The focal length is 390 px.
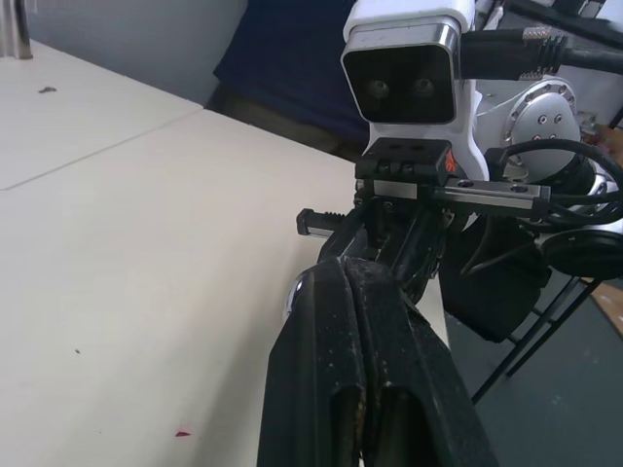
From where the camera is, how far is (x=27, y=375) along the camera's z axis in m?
0.19

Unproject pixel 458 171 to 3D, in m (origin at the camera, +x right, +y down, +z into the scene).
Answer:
(0.062, -0.027, 0.161)

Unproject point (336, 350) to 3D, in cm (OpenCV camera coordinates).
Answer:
(0.4, 1.9, 6.3)

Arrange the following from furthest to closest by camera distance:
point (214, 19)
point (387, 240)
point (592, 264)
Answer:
point (214, 19) → point (592, 264) → point (387, 240)

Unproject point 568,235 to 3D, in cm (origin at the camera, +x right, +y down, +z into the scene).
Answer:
(18.8, 0.1, 27.9)

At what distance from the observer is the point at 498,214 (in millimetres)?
147

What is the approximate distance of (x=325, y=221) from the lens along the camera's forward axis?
18.1 cm

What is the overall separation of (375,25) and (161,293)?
217mm

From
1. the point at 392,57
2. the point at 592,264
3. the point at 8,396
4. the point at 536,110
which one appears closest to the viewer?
the point at 392,57

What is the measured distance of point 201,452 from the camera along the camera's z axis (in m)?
0.19

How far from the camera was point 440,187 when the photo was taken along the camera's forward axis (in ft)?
0.50

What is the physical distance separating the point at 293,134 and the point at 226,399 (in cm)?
69.9

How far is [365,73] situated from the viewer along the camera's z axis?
0.14 m

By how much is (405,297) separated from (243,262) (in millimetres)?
256

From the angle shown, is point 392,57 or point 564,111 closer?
point 392,57

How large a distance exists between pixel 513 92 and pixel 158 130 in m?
0.42

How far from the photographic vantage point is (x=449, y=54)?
11.6 cm

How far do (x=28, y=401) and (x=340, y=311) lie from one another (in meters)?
0.20

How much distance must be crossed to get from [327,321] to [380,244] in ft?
0.33

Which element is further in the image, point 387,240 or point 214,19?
point 214,19

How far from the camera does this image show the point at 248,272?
311 mm

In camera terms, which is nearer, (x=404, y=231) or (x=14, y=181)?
(x=404, y=231)

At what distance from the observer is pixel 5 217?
0.920ft
